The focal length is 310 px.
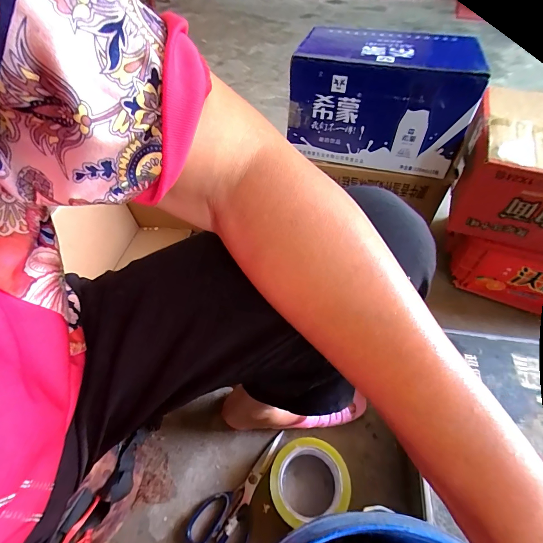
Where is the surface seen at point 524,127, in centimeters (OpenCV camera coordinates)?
(40.6, -23.1, 50.0)

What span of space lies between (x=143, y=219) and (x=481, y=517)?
78.4cm

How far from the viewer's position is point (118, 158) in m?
0.14

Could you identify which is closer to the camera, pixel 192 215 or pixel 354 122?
pixel 192 215

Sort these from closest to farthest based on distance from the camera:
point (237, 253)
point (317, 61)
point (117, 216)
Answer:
1. point (237, 253)
2. point (317, 61)
3. point (117, 216)

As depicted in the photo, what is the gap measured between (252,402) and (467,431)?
1.176ft

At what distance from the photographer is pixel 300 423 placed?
1.552ft

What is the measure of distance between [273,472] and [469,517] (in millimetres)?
378

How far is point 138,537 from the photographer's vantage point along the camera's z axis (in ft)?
1.45

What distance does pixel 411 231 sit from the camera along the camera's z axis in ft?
0.63

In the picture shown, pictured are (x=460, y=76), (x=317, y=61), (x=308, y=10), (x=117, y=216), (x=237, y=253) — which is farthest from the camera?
(x=308, y=10)

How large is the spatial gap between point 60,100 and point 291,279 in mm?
116

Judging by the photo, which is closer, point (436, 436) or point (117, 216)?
point (436, 436)

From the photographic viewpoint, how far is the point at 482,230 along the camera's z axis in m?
0.53

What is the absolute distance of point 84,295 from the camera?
30.0 centimetres

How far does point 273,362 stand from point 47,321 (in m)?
0.15

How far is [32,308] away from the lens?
183 mm

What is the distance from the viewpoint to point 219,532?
432 mm

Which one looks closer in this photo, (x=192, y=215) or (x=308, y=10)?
(x=192, y=215)

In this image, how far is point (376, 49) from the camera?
1.713 ft

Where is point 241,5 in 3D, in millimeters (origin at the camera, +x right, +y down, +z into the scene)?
(-192, -1678, 1963)

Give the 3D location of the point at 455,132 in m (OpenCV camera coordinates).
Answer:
(0.306, -0.232, 0.517)

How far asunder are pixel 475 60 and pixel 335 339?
1.857ft
